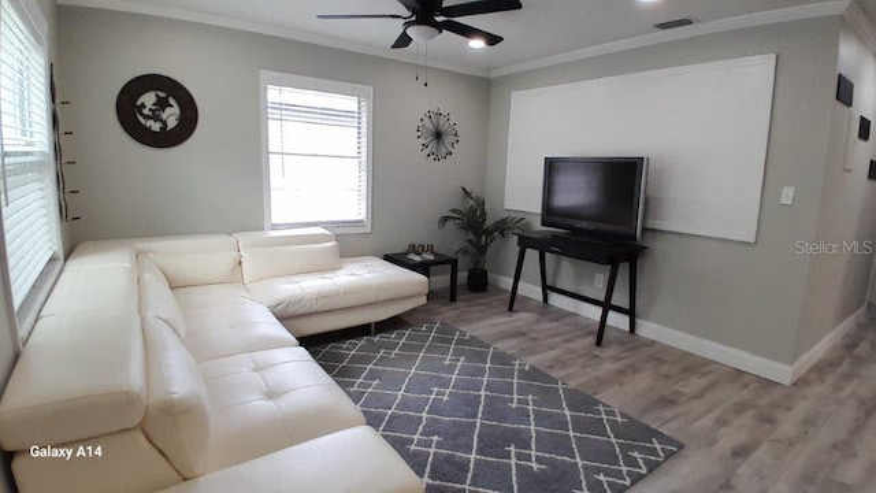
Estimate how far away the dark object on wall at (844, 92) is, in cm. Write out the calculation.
Opposite edges: (845, 76), (844, 105)
Physical size ≈ 19.2 cm
Size in pixels = sqrt((845 - 844)^2 + (105 - 76)^2) = 29 px
Focal length ≈ 450 px
Distance from the camera = focal length * physical size / size in pixels = 450 * 19.2 / 29 = 297.9 cm
